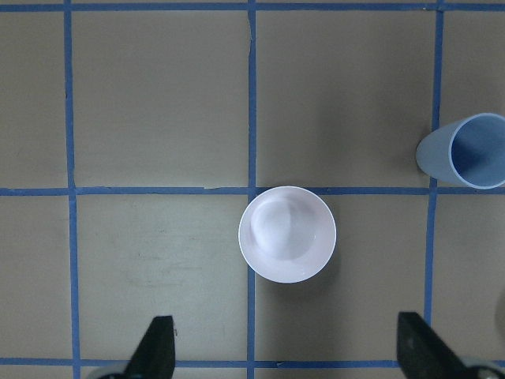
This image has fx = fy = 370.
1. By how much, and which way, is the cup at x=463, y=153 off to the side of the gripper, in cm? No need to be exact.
Right 25 cm.
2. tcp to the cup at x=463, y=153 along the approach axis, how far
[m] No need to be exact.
0.31 m.
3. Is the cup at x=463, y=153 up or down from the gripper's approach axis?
Up.
